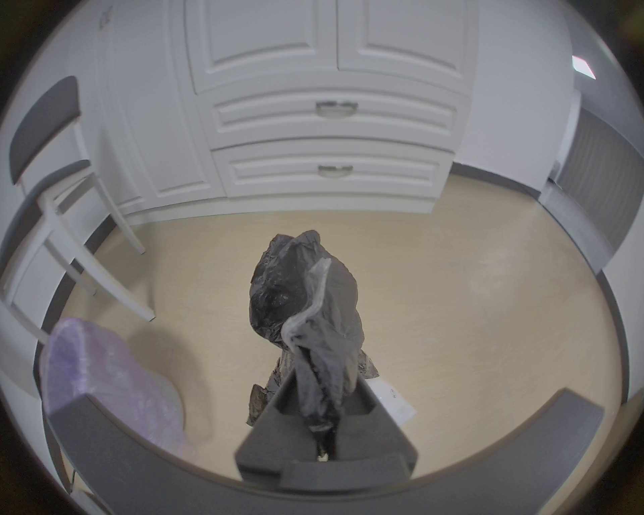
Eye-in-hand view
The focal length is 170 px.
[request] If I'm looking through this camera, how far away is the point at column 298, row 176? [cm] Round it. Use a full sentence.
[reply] The point at column 298, row 176 has a depth from the camera of 53 cm.
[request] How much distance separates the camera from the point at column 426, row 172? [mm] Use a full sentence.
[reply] The point at column 426, row 172 has a depth from the camera of 492 mm.
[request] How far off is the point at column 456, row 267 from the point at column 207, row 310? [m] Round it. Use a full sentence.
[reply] The segment joining the point at column 207, row 310 and the point at column 456, row 267 has a length of 0.72 m.
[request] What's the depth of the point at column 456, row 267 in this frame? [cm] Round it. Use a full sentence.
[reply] Relative to the camera, the point at column 456, row 267 sits at a depth of 45 cm.
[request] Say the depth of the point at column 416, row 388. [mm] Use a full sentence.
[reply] Along the camera's viewing axis, the point at column 416, row 388 is 263 mm out.
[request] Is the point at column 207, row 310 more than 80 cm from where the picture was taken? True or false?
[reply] false
